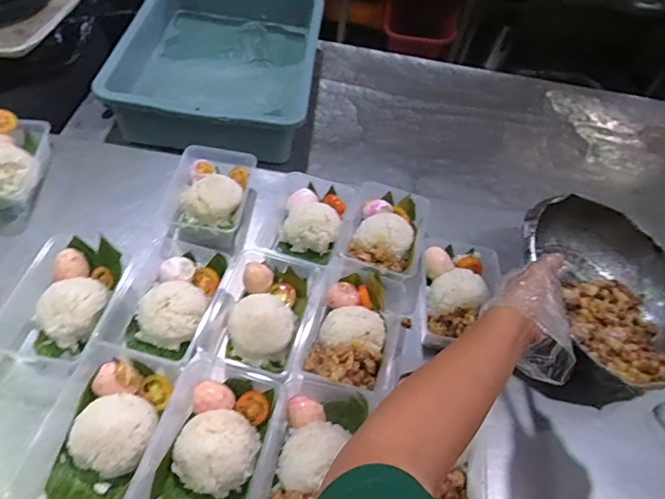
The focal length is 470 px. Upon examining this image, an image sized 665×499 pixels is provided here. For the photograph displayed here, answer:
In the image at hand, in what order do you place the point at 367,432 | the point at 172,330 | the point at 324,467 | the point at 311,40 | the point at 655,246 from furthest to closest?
the point at 311,40, the point at 655,246, the point at 172,330, the point at 324,467, the point at 367,432

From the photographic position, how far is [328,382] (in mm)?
554

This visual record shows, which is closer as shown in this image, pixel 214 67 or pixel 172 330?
pixel 172 330

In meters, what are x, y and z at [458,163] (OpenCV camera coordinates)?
(0.283, -0.193, 1.058)

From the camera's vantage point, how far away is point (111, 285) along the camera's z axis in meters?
0.639

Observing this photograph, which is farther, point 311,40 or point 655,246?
point 311,40

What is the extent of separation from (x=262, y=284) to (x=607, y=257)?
0.549m

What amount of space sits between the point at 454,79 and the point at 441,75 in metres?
0.038

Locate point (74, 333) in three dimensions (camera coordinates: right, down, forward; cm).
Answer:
(-31.8, 10.4, 57.9)

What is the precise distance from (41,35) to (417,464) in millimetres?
924

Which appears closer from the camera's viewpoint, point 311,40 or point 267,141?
point 267,141

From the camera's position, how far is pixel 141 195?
30.12 inches

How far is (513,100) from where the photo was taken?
1.236 m

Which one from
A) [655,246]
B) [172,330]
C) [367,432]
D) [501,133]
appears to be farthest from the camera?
[501,133]

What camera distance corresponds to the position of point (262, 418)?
0.548 m

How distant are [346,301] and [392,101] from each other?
0.732m

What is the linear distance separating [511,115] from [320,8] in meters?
0.551

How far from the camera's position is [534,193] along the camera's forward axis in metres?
1.046

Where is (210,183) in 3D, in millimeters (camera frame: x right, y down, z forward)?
(-188, -102, 728)

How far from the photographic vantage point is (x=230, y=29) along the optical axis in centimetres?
117.1

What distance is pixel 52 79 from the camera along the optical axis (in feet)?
3.090

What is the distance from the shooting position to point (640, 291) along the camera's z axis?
0.737 metres

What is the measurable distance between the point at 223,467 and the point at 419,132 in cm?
86.8
